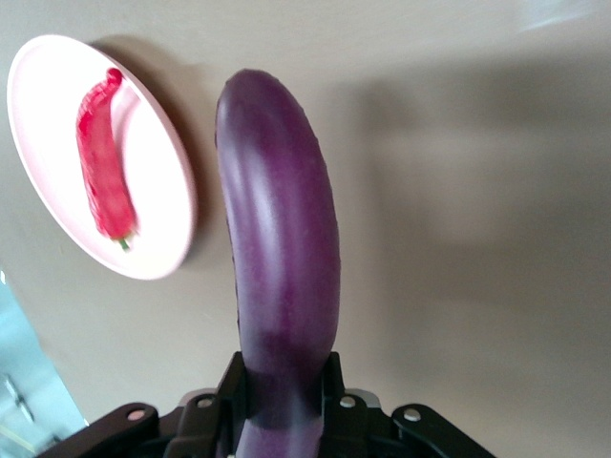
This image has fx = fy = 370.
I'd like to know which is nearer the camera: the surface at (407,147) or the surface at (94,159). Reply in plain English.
The surface at (407,147), I think.
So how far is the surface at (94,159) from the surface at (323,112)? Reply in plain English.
Around 204 millimeters, point to point.
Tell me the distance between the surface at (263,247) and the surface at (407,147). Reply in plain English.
The distance is about 128 millimeters.
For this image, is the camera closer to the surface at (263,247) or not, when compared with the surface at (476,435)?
Yes.
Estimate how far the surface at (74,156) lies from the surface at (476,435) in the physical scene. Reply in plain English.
~415 millimeters
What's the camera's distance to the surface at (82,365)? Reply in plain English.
Estimated at 616 millimeters.
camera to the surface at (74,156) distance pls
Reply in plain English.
Roughly 337 millimeters from the viewpoint.
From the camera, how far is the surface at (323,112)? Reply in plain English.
Around 217 millimeters.
